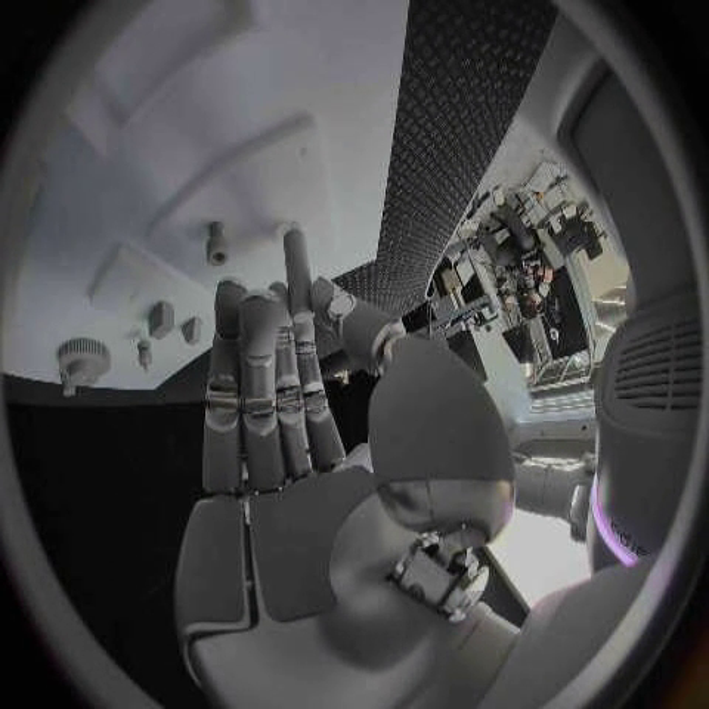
Say the depth of the small peg located at (x=219, y=241). In inches, please. Round it. Write numbers in words. -> Four inches.
what depth is pixel (x=517, y=336) at
In inches, please. Round it. Write numbers in words. -> Eighty-six inches.
How far does the camera sit from pixel (x=210, y=210) in inches? Round it. Write numbers in words. -> Three inches.
Which object, pixel (x=278, y=175) or pixel (x=467, y=195), has more distance to the camera? -> Pixel (x=467, y=195).
What's the distance to pixel (x=362, y=175) from the camera position in inches? Round it. Write numbers in words. -> Five inches.
How far from the camera would you say pixel (x=452, y=204) is in inches? Round it. Write numbers in words. -> Eight inches.
Is pixel (x=445, y=176) out past 10 inches from the camera? -> No.
Tell me how far it is between the small peg located at (x=219, y=241) and pixel (x=362, y=175). In inches, please. Round it. Write numbers in words. -> Four inches.
